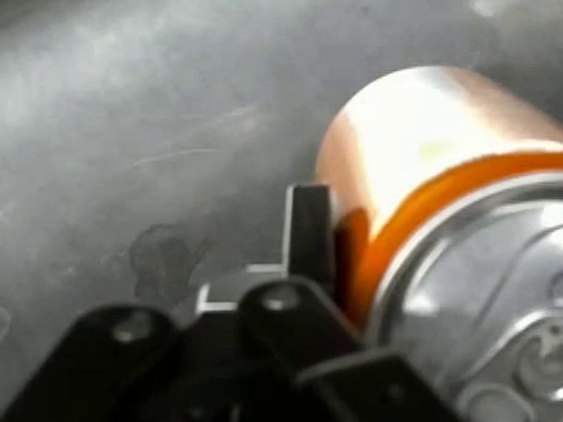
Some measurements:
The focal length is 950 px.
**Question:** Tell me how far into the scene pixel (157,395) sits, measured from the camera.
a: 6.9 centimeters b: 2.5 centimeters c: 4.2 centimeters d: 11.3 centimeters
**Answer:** d

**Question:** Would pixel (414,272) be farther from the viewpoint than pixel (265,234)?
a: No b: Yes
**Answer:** a

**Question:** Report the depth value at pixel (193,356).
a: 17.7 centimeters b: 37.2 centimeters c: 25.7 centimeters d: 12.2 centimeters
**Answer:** d

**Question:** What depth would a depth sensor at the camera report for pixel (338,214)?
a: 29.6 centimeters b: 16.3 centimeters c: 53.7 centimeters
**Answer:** b

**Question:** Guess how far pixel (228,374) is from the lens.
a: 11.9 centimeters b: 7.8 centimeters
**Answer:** a

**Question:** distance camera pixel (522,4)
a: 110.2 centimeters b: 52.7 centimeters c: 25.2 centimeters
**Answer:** c

